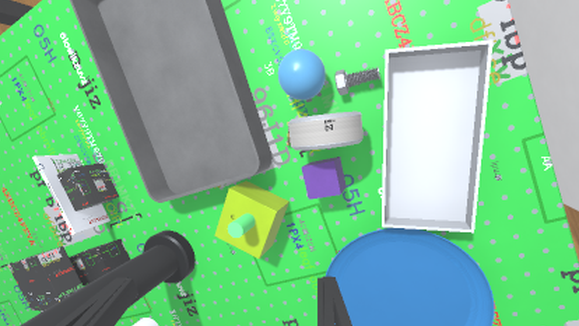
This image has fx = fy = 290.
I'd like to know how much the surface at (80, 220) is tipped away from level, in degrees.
78 deg
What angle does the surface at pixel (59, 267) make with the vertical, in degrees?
15 deg
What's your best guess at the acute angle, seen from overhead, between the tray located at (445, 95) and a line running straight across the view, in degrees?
87 deg
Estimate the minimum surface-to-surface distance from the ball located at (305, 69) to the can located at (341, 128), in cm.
2 centimetres
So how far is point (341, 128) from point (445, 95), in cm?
13 centimetres
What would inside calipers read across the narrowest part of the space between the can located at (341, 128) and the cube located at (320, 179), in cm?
2 centimetres
